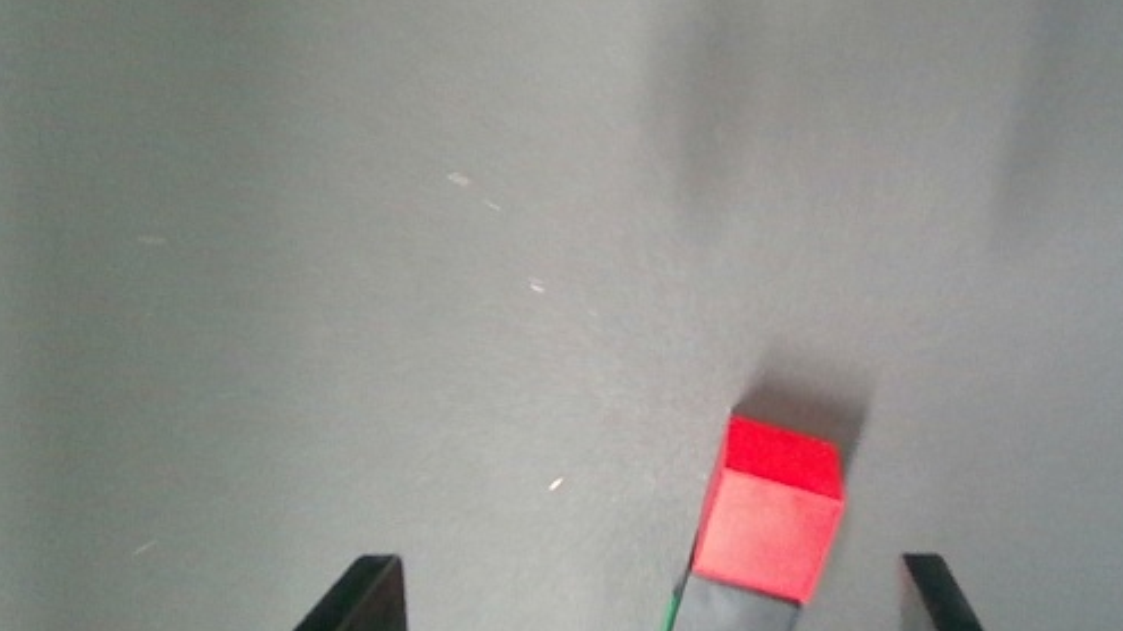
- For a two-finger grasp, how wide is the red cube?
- 3.4 centimetres
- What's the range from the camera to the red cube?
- 22.7 centimetres
